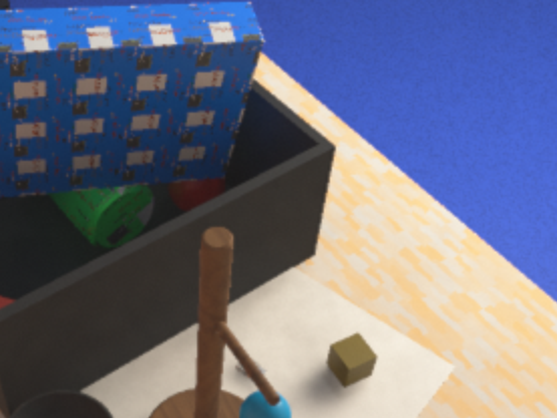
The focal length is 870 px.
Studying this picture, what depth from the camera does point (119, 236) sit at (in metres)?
0.988

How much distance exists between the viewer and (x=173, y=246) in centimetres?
82.1

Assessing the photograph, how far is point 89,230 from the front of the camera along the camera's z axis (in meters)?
0.952

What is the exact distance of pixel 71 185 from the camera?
3.025ft

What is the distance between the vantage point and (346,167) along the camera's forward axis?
3.745 feet

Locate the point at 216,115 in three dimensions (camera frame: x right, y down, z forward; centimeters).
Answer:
(-6.4, -9.4, 89.3)

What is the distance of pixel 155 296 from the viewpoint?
853 mm

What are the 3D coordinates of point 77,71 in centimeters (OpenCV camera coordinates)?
(-18.2, -12.3, 78.7)

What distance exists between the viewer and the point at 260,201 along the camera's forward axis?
877 millimetres

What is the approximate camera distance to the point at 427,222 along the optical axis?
1086mm

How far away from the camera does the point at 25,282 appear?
95.6 centimetres
